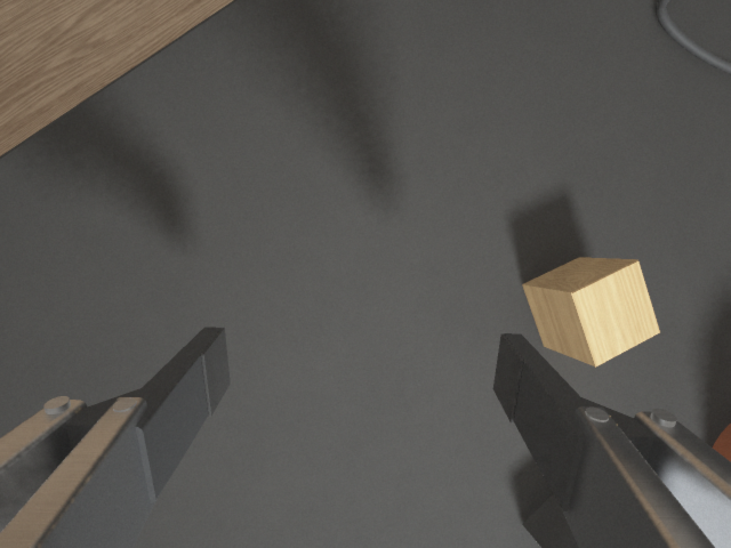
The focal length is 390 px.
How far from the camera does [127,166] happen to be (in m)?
0.17

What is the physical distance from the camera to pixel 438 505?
21.4cm

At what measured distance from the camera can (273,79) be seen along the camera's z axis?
0.593 feet

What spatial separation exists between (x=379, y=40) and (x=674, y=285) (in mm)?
223

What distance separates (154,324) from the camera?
17.8cm

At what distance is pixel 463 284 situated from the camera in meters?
0.21

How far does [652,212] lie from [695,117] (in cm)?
6.3

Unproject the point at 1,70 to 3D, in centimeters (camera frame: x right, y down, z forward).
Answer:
(-75.5, -42.3, 79.9)

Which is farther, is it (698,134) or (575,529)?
(698,134)

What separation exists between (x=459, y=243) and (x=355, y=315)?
6.7 cm

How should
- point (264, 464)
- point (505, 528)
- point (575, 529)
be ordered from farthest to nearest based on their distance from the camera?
point (505, 528)
point (264, 464)
point (575, 529)

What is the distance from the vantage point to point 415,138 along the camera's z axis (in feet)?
0.64

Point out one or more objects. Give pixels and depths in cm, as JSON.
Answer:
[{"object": "cube", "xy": [592, 308], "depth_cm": 17.9}]

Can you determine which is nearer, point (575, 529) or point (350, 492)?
point (575, 529)

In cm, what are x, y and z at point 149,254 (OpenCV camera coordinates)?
(-9.9, -0.9, 17.6)

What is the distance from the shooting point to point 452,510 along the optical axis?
21.6 cm

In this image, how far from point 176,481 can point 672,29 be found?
0.36 meters

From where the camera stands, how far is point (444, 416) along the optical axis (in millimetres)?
211
